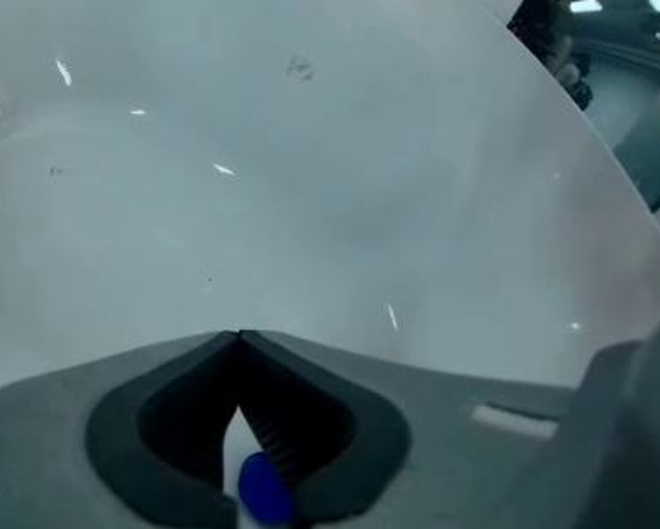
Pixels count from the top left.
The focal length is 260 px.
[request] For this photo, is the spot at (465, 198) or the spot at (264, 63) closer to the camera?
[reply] The spot at (264, 63) is in front.
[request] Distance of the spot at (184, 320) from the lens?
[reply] The camera is 0.313 meters from the spot at (184, 320).
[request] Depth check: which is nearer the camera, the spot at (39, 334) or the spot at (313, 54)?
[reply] Looks like the spot at (39, 334).
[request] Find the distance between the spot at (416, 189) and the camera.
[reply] About 0.399 meters from the camera.
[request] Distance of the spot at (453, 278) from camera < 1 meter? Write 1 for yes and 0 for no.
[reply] 1
